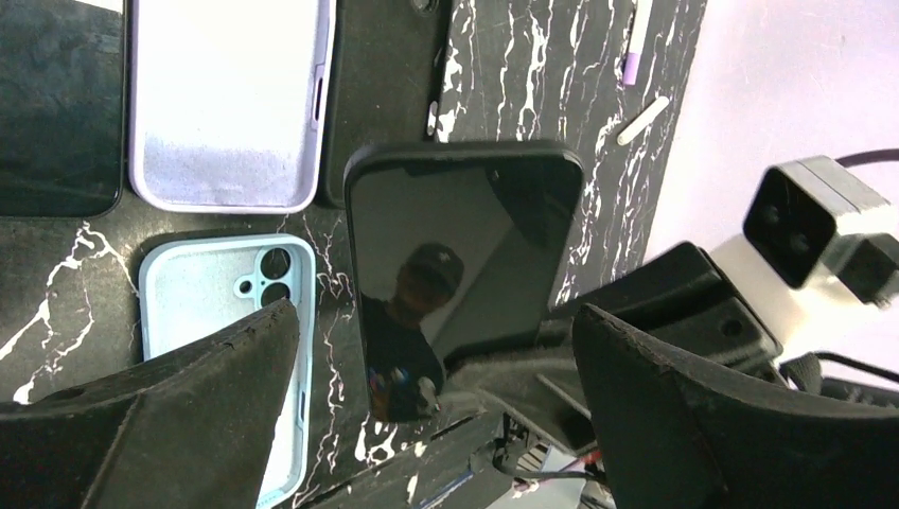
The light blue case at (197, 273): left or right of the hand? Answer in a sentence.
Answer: To reach the light blue case at (197, 273), the hand has to go left.
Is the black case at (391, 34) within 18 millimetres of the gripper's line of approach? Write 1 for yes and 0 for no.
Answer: 0
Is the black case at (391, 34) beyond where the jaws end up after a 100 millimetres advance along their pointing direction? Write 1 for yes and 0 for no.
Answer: 1
